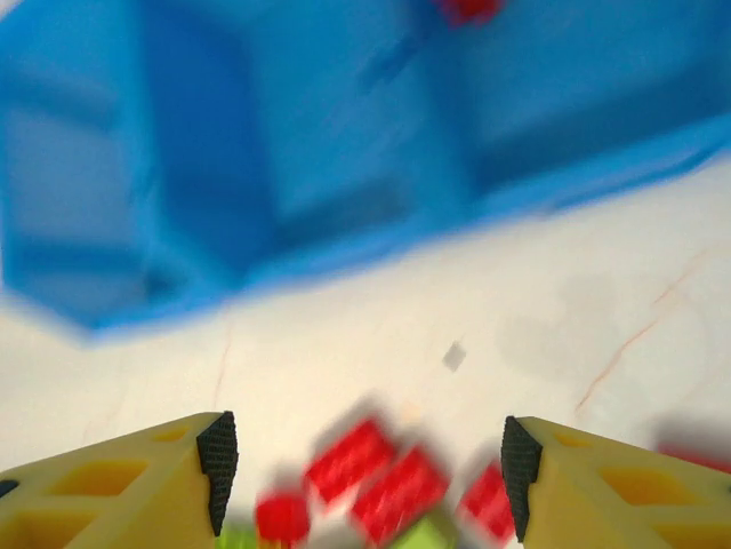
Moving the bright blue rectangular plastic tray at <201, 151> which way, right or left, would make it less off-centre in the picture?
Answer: Right
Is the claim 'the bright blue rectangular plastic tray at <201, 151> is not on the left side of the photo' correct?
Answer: No
